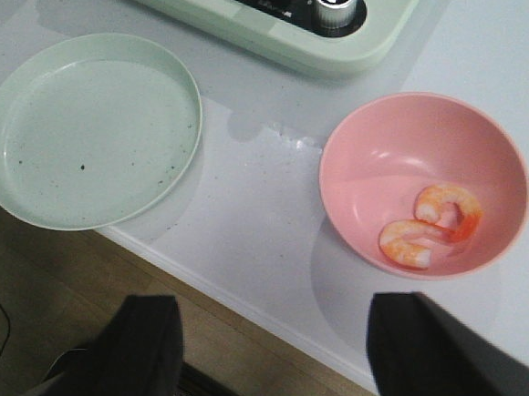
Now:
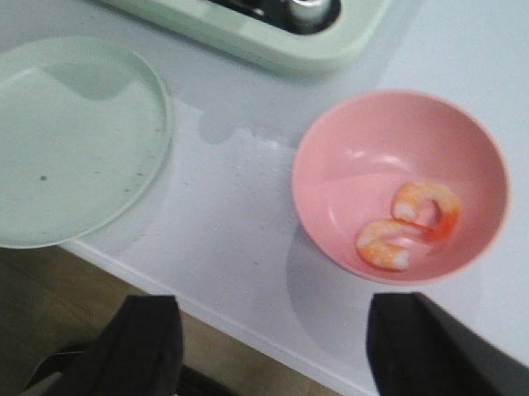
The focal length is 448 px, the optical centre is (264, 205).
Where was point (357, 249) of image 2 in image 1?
[381, 247]
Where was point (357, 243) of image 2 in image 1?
[381, 241]
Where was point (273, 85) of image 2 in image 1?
[301, 87]
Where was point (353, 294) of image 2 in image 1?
[374, 289]
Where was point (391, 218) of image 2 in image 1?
[413, 219]
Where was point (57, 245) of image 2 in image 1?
[95, 229]
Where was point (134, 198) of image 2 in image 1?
[166, 190]
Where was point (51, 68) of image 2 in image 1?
[91, 66]
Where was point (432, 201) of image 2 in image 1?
[454, 204]
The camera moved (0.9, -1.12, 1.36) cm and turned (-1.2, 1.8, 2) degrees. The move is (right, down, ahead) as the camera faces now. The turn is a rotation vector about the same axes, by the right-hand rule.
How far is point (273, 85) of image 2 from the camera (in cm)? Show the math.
In image 1: (301, 87)
Lens distortion: small
Without the rotation = (301, 87) rotated by (1.2, -1.8, -2) degrees = (283, 76)
Disparity in x = 283 - 273 = 10 px
Pixels from centre = 283 - 264 = 19 px
Depth = (focal length * move right - pixels from centre * move ahead) / disparity = (448 * 0.9 - 19 * 1.36) / 10 = (403.2 - 25.84) / 10 = 377.36 / 10 = 37.7 cm
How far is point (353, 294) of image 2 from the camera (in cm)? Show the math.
In image 1: (374, 289)
Lens distortion: small
Without the rotation = (374, 289) rotated by (1.2, -1.8, -2) degrees = (361, 275)
Disparity in y = 275 - 294 = -19 px
Pixels from centre = 275 - 205 = 70 px
Depth = (focal length * move down - pixels from centre * move ahead) / disparity = (448 * (-1.12) - 70 * 1.36) / (-19) = (-501.76 - 95.2) / (-19) = -596.96 / (-19) = 31.4 cm
